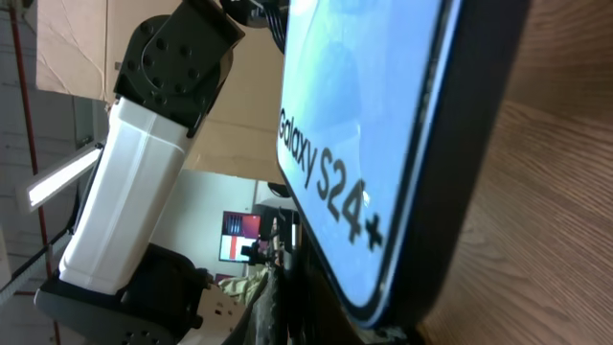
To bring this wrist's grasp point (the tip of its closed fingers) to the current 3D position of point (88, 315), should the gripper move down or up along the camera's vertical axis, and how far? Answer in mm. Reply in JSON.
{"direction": "down", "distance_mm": 90}

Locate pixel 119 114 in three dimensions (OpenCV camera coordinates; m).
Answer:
(-0.127, -0.039, 0.212)

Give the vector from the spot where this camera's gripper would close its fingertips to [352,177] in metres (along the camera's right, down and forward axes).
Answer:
(0.007, -0.034, -0.052)

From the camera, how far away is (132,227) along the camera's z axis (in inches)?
9.87

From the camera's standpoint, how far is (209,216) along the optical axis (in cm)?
332.9

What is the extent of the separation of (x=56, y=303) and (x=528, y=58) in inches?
20.79

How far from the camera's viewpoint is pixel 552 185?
30.0 cm

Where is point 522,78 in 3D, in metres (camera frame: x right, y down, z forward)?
(0.252, -0.106, 0.353)

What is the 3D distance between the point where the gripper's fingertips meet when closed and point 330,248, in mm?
52

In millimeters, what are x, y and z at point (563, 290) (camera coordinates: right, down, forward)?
(234, 108, 276)

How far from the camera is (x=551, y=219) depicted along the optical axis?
11.68 inches

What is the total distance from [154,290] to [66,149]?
2969mm

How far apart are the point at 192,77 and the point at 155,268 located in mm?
210

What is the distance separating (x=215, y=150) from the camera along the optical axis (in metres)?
0.84

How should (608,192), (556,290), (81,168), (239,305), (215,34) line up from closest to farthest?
(215,34), (608,192), (556,290), (239,305), (81,168)

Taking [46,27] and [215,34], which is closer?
[215,34]

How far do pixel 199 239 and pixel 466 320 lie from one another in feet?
10.77

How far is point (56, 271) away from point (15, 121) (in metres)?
3.08

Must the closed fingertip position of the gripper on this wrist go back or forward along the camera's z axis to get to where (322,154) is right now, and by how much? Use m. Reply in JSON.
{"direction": "back", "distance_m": 0.039}

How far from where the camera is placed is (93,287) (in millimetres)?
263

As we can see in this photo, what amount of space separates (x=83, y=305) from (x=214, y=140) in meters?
0.61

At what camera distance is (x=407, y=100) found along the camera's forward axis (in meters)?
0.03

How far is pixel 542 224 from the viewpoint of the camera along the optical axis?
0.30m

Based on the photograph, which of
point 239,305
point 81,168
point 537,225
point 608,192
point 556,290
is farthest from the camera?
point 81,168

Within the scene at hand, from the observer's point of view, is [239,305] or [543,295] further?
[239,305]

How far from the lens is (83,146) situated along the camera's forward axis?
8.983ft
